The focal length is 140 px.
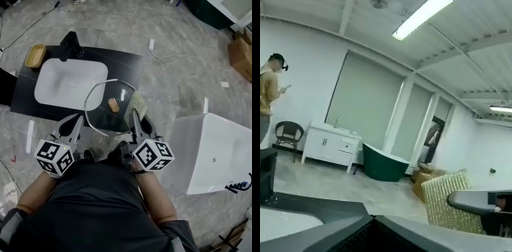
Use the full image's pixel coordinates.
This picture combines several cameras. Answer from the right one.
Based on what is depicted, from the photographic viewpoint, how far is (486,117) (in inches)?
185.30

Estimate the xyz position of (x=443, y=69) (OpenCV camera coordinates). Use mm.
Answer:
(1429, -1406, 3314)

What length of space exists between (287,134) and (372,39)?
2.78 m

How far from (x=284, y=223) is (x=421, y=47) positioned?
3.41 m

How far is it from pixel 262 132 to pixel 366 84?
2.49 meters

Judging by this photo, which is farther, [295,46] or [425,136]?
[425,136]

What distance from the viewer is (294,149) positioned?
2.43 metres

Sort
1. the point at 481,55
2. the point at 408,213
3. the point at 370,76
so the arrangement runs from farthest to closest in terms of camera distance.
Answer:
1. the point at 370,76
2. the point at 481,55
3. the point at 408,213

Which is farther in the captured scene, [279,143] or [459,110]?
[459,110]

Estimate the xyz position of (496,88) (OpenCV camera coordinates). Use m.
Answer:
(2.528, -0.926, 2.790)

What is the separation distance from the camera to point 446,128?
14.617 ft

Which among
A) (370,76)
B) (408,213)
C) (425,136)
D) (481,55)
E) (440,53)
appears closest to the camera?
(408,213)

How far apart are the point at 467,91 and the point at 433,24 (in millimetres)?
2593

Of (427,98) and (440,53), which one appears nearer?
(440,53)

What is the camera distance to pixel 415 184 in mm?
2913

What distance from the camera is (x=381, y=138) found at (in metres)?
3.67

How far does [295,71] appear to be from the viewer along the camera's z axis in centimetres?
263.7

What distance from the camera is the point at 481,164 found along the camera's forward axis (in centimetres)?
436.9

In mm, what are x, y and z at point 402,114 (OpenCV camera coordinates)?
(432, -314, 3750)

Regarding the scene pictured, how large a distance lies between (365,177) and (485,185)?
410.3 cm

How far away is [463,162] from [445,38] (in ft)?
14.57

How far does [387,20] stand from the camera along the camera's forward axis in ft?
7.49

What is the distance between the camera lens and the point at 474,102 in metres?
4.31
